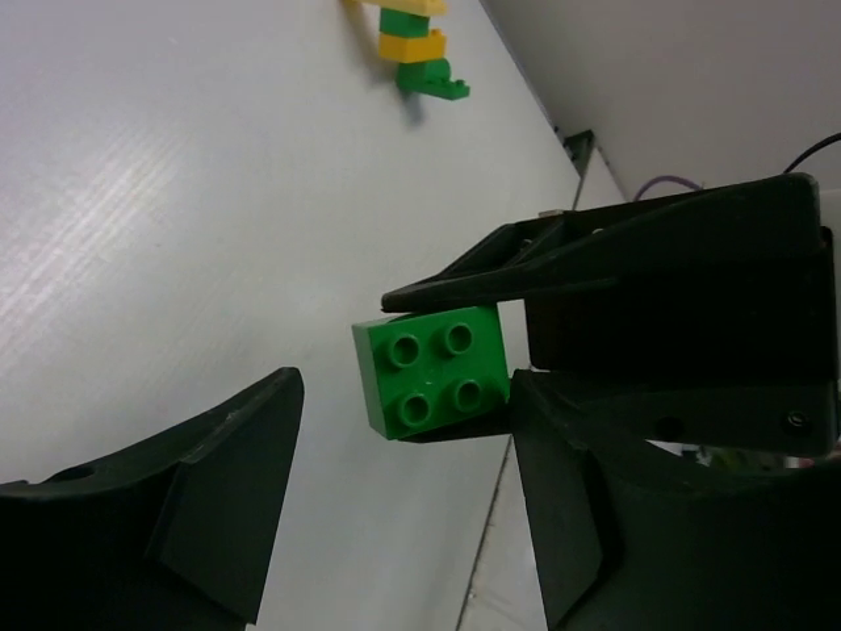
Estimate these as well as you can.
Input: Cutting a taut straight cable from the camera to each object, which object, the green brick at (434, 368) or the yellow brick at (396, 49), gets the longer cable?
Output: The yellow brick.
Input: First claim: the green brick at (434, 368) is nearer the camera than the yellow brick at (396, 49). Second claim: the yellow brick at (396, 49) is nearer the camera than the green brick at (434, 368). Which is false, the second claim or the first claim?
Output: The second claim.
